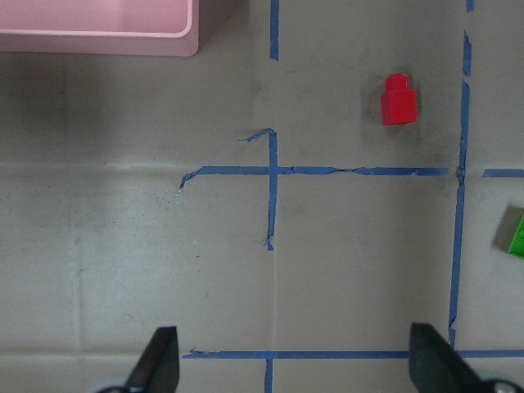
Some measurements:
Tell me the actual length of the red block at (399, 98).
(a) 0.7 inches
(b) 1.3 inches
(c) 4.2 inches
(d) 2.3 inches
d
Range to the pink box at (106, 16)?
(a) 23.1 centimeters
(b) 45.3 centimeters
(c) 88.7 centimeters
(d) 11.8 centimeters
b
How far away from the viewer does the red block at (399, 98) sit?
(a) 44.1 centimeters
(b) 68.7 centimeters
a
